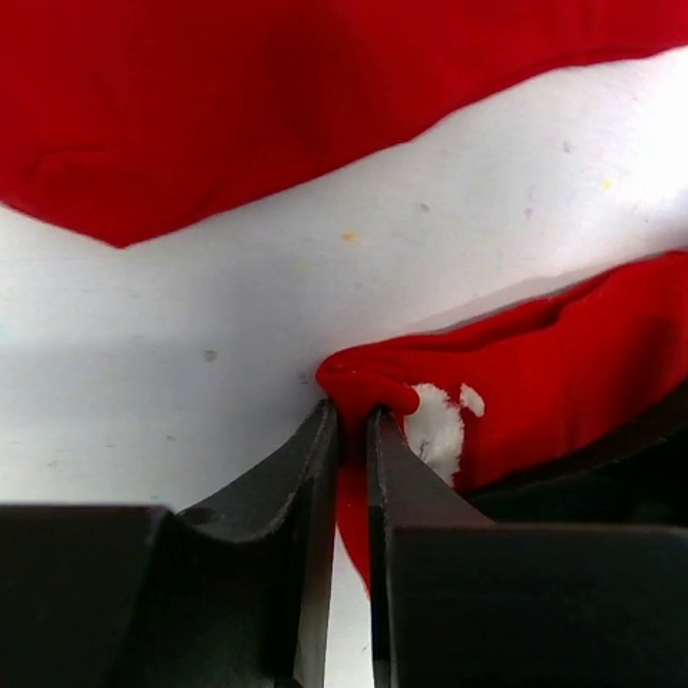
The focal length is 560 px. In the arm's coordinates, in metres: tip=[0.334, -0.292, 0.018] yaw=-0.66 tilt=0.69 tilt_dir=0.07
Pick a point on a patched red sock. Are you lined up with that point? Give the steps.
Patched red sock: pixel (123, 121)
Spot straight below the gripper: (339, 398)
Offset right in the image ≈ -0.045 m
Offset up in the image ≈ 0.075 m
Image right, in the arm's axes = (cos(yaw), sin(yaw)) = (cos(-0.66), sin(-0.66)) = (0.790, -0.613)
Image up, in the arm's axes = (-sin(yaw), cos(yaw)) = (0.613, 0.790)
Move = offset right × image right + offset up × image up = -0.045 × (0.790, -0.613) + 0.075 × (0.613, 0.790) = (0.010, 0.087) m
Target = tip + move = (0.334, -0.292) + (0.010, 0.087) = (0.344, -0.205) m
Length of the move = √(0.010² + 0.087²) = 0.088 m
Lined up (within 0.02 m)? 0.088 ≥ 0.02, so no
